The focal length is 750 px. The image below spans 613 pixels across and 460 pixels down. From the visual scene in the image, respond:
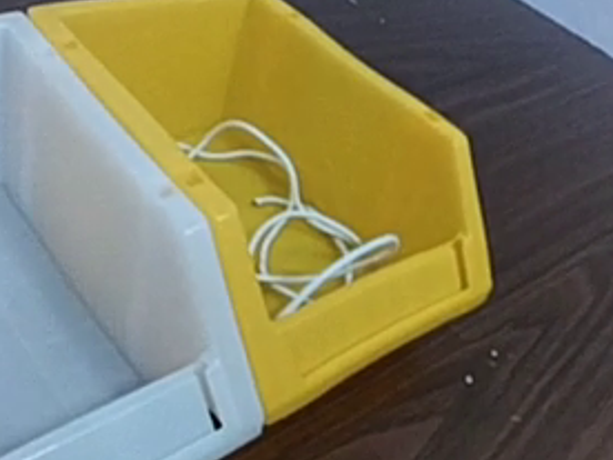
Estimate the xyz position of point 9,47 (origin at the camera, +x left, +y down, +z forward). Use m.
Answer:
(0.115, -0.068, 0.269)

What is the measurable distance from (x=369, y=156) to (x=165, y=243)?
4.99 inches

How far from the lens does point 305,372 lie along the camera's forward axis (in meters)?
0.235

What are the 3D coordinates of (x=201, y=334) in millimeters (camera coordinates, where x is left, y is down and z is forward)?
(30, 29, 211)

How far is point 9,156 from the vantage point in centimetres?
29.8

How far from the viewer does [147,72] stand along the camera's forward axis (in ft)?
1.086

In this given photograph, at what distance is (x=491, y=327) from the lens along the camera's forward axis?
322 mm

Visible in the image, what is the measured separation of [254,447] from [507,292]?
0.155 metres

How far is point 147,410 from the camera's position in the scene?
0.200 metres

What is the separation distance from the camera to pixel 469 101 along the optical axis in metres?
0.491

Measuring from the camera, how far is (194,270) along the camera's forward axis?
208mm

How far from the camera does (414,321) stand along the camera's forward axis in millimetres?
266

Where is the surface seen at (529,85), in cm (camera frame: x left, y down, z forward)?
(-16.6, -11.1, 54.0)

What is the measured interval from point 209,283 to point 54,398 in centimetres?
7.9

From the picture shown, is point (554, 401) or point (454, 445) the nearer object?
point (454, 445)

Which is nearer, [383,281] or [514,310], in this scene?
[383,281]

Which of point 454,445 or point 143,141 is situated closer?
point 143,141

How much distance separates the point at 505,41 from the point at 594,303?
31.7cm

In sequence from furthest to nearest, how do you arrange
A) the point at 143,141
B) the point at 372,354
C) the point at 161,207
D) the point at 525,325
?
the point at 525,325, the point at 372,354, the point at 143,141, the point at 161,207

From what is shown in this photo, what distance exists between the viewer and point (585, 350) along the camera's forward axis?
323 millimetres

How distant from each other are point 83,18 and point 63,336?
12.5 cm

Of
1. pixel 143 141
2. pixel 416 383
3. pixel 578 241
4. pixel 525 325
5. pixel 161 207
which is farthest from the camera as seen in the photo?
pixel 578 241
